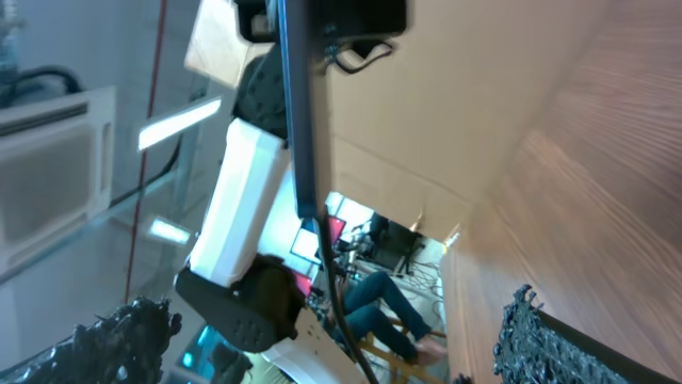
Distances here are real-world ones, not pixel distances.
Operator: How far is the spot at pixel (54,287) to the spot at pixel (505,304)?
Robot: Approximately 4248 millimetres.
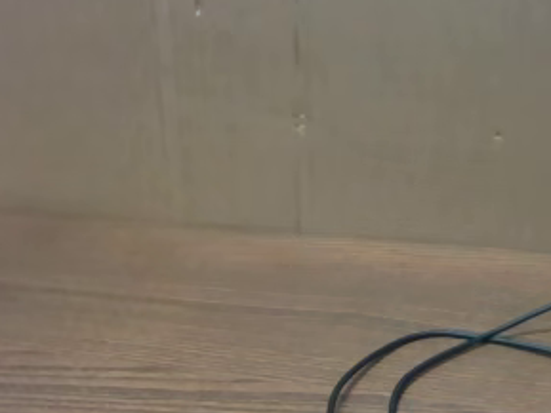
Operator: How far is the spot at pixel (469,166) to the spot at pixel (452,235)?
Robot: Approximately 73 millimetres.
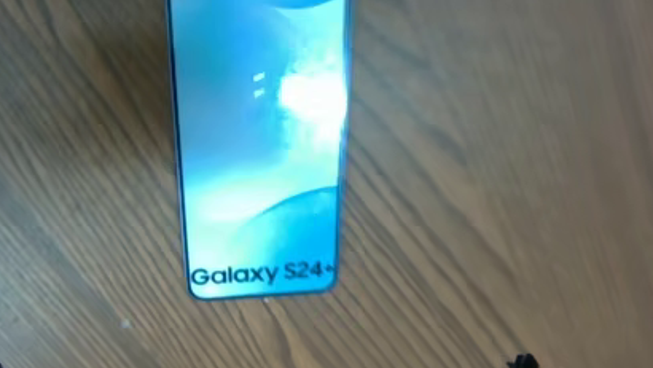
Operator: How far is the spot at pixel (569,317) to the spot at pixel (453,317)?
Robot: Approximately 74 millimetres.
